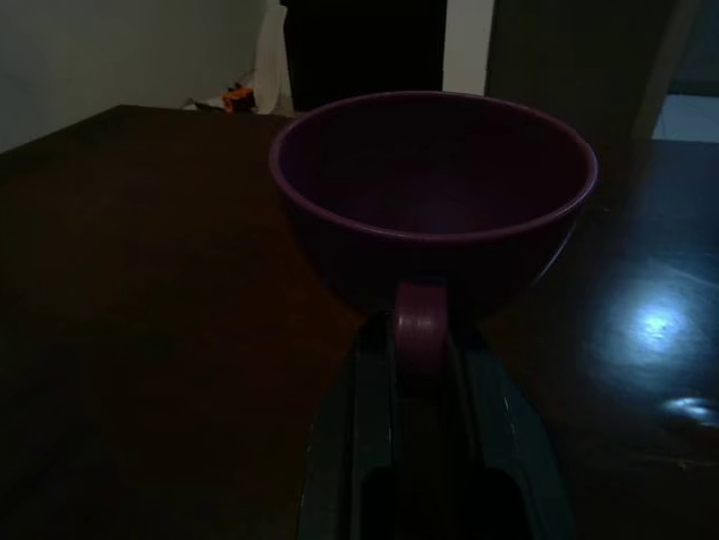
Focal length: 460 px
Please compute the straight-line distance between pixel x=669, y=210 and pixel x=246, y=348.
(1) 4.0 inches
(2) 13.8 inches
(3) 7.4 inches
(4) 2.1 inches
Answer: (2) 13.8 inches
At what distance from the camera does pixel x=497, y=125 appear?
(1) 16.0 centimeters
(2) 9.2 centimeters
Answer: (1) 16.0 centimeters
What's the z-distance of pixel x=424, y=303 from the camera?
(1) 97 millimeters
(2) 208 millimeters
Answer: (1) 97 millimeters
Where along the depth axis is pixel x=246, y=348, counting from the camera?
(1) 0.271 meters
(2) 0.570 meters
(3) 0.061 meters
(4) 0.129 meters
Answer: (1) 0.271 meters
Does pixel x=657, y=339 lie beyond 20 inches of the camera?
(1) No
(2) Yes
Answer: (1) No
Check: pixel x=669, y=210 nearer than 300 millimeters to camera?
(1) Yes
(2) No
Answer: (2) No
